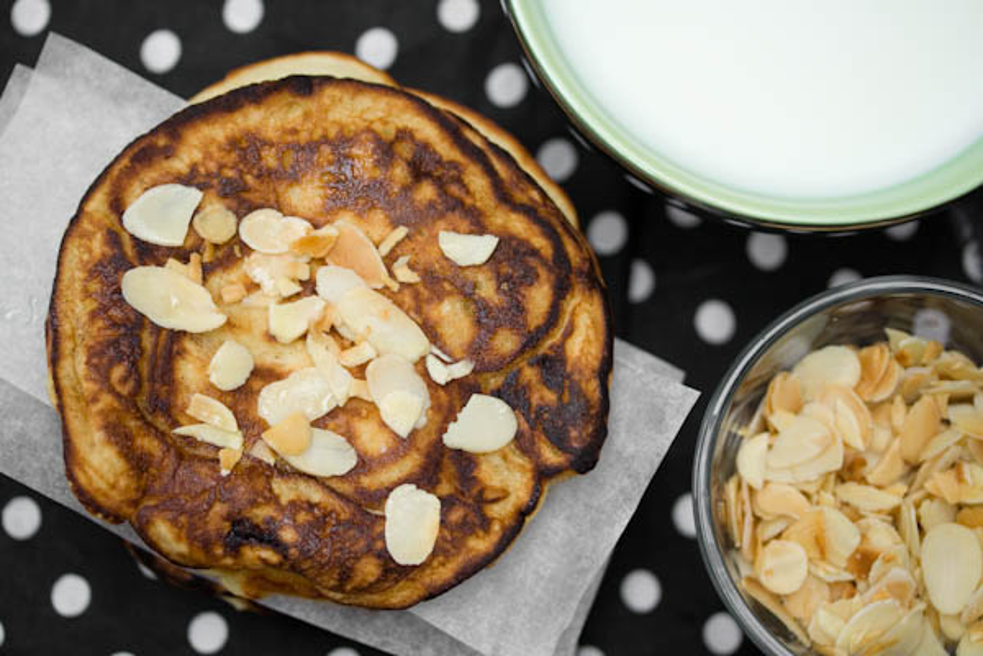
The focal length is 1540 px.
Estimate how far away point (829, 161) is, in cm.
27.9
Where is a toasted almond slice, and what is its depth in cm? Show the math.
Position in the image: (171, 300)
Opposite edges: (123, 277), (225, 322)
Apparent span = sqrt((225 - 123)^2 + (322 - 277)^2) = 111 px
Real span ≈ 2.2 cm
Distance = focal length * real span / apparent span = 1540 * 2.2 / 111 = 30.5 cm
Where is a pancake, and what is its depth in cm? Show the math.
Position in the image: (451, 309)
Opposite edges: (53, 373), (608, 314)
Apparent span = sqrt((608 - 53)^2 + (373 - 314)^2) = 558 px
Real span ≈ 11.2 cm
Distance = focal length * real span / apparent span = 1540 * 11.2 / 558 = 30.9 cm
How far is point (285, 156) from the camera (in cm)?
30.9
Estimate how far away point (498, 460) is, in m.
0.309
